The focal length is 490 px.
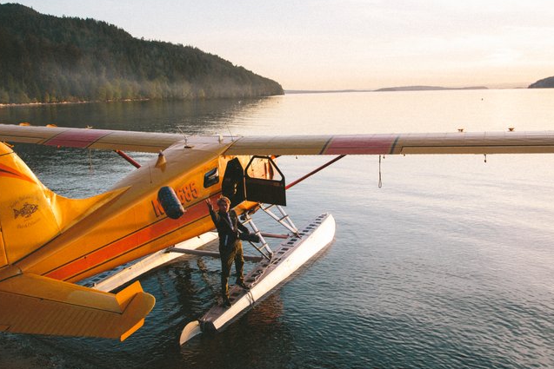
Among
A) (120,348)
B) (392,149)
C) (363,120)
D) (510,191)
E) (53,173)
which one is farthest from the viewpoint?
(363,120)

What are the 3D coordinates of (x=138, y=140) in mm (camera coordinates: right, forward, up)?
(-3740, 13373, 1209)

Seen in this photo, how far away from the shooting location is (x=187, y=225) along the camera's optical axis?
9.85 metres

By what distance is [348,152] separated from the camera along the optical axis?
35.2 ft

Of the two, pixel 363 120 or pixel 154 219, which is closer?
pixel 154 219

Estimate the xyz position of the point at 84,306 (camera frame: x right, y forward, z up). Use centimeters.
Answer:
(-231, 604, -146)

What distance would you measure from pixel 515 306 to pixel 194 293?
6692 millimetres

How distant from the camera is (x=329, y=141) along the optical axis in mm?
11284

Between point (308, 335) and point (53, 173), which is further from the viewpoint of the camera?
point (53, 173)

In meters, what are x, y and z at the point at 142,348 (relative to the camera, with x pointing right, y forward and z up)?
(-2.27, 8.50, -2.77)

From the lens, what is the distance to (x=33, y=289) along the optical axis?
6630mm

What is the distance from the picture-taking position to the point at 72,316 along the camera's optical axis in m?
5.97

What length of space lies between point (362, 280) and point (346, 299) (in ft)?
3.80

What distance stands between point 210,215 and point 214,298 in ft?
6.97

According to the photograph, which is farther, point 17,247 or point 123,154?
point 123,154

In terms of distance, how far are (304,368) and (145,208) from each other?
3863 millimetres

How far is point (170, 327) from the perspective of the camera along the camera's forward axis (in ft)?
30.4

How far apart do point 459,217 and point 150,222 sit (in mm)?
11976

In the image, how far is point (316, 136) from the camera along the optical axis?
474 inches

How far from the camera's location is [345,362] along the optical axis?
7999 millimetres

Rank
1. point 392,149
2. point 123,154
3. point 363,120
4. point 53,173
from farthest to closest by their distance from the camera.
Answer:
point 363,120
point 53,173
point 123,154
point 392,149

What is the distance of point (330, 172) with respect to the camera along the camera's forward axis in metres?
27.7

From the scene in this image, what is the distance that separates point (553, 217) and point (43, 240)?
16338 millimetres
